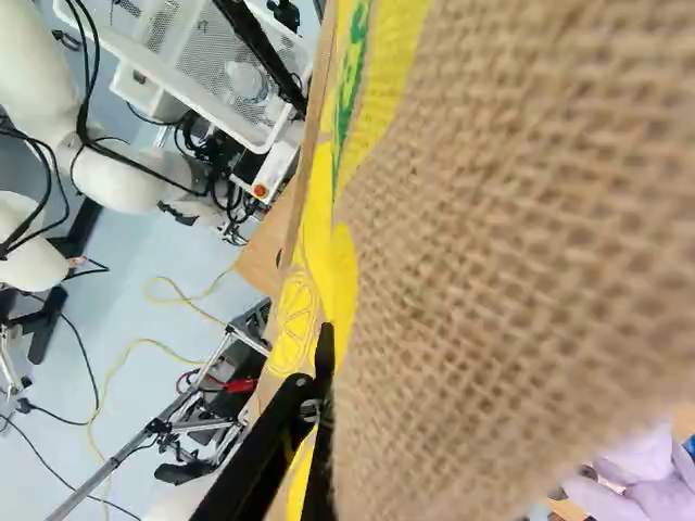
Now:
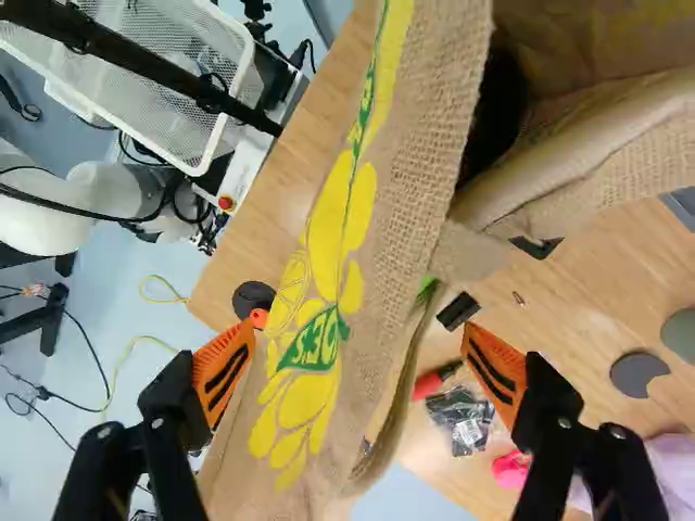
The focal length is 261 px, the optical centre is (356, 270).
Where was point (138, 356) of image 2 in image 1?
[134, 361]
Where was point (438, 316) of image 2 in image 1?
hidden
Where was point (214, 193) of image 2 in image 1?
[250, 182]
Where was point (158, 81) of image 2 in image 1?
[270, 71]
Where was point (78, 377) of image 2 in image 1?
[66, 386]
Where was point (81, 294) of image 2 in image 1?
[82, 297]
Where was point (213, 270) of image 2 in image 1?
[262, 234]
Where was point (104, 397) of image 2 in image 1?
[92, 408]
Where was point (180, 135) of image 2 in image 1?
[242, 125]
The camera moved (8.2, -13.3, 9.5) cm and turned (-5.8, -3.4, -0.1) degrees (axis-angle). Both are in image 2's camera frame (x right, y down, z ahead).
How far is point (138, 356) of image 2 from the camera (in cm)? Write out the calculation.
In image 1: (134, 361)
Lens distortion: small
With the camera's turn undone = (134, 361) rotated by (5.8, 3.4, 0.1) degrees = (165, 329)
Parallax in x = 165 - 138 = 27 px
Pixels from centre = 165 - 356 = -191 px
Depth = (focal length · move right - pixels from centre · move ahead) / parallax = (261 · 8.2 - (-191) · 9.5) / 27 = (2140.2 - (-1814.5)) / 27 = 3954.7 / 27 = 146.5 cm
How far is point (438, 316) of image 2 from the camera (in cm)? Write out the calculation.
In image 1: hidden, so can't triangulate
Depth ≈ 41.3 cm
